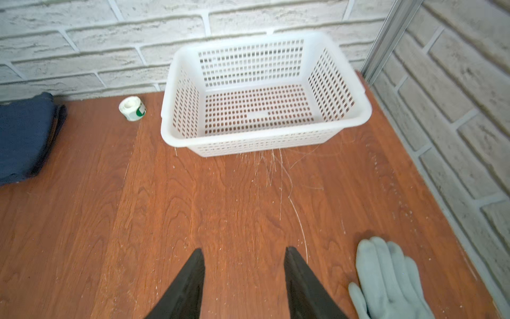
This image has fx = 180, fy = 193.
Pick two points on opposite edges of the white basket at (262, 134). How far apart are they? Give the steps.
True span ≈ 35.5 cm
Edge pixels: (162, 104), (359, 81)
Span in pixels = sqrt((359 - 162)^2 + (104 - 81)^2) = 198 px
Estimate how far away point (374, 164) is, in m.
0.357
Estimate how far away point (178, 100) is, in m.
0.358
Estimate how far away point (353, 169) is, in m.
0.354
